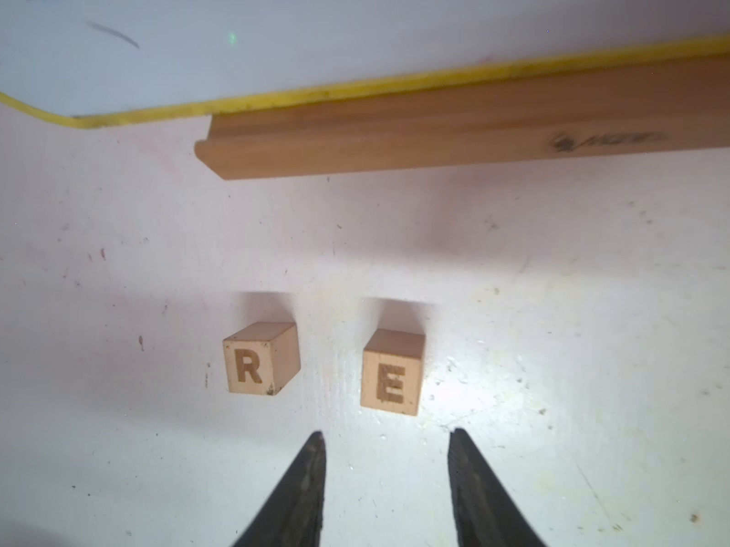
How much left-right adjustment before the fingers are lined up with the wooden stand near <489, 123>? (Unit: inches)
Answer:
right 1.2 in
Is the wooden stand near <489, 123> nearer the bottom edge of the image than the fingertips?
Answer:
no
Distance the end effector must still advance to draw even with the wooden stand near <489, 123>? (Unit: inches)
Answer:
1.9 in
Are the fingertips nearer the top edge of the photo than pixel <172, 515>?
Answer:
yes
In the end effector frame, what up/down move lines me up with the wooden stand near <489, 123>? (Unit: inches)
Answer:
up 3.3 in
